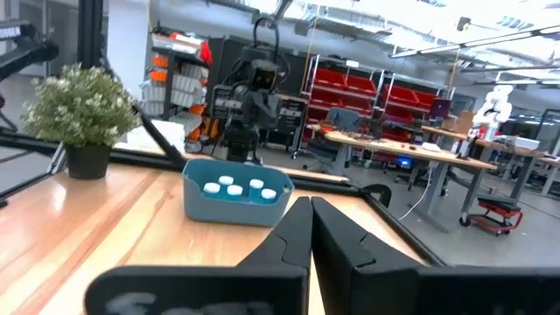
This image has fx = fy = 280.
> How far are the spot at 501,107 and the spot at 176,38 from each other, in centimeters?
323.0 cm.
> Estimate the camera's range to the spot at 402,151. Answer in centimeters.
259.0 cm.
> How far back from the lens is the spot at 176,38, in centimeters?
251.3 cm.
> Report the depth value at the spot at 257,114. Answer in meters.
0.512 m.
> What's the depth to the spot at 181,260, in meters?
0.389 m.
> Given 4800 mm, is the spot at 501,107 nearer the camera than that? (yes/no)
Yes.
